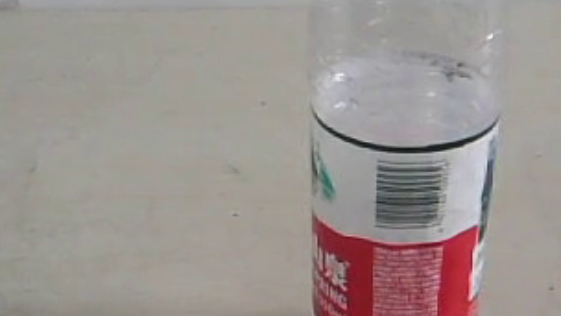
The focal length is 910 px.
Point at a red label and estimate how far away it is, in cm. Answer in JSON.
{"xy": [390, 300], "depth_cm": 32.9}
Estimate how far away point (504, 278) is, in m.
0.417
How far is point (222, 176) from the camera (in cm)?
49.3
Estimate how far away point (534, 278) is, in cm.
41.6
